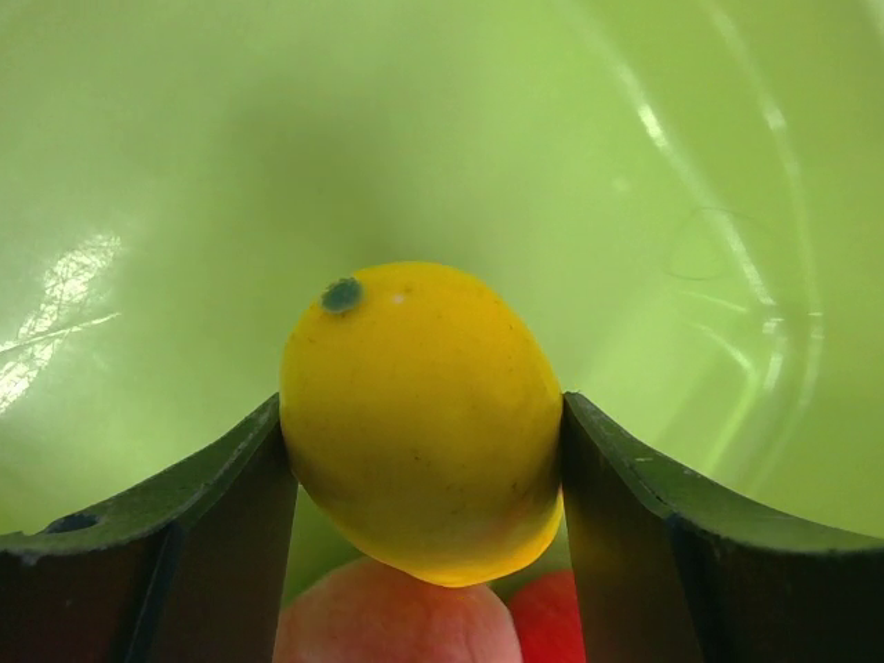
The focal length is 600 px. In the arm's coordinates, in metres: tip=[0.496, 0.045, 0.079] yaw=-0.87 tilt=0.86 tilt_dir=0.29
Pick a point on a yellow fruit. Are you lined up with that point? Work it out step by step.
Yellow fruit: at (420, 392)
Spot straight below the gripper: (432, 407)
Offset right in the image ≈ -0.017 m
Offset up in the image ≈ 0.012 m
Image right, in the arm's axes = (cos(yaw), sin(yaw)) = (cos(-0.87), sin(-0.87)) = (0.645, -0.764)
Image up, in the arm's axes = (-sin(yaw), cos(yaw)) = (0.764, 0.645)
Move = offset right × image right + offset up × image up = -0.017 × (0.645, -0.764) + 0.012 × (0.764, 0.645) = (-0.002, 0.021) m
Target = tip + move = (0.496, 0.045) + (-0.002, 0.021) = (0.494, 0.066) m
Distance to move = √((-0.002)² + 0.021²) = 0.021 m
Lined up (within 0.02 m)? 0.021 ≥ 0.02, so no
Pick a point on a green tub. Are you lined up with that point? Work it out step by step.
Green tub: at (136, 165)
Spot straight below the gripper: (432, 407)
Offset right in the image ≈ -0.064 m
Offset up in the image ≈ 0.063 m
Image right, in the arm's axes = (cos(yaw), sin(yaw)) = (cos(-0.87), sin(-0.87)) = (0.645, -0.764)
Image up, in the arm's axes = (-sin(yaw), cos(yaw)) = (0.764, 0.645)
Move = offset right × image right + offset up × image up = -0.064 × (0.645, -0.764) + 0.063 × (0.764, 0.645) = (0.007, 0.090) m
Target = tip + move = (0.496, 0.045) + (0.007, 0.090) = (0.503, 0.135) m
Distance to move = √(0.007² + 0.090²) = 0.090 m
Lined up (within 0.02 m)? 0.090 ≥ 0.02, so no
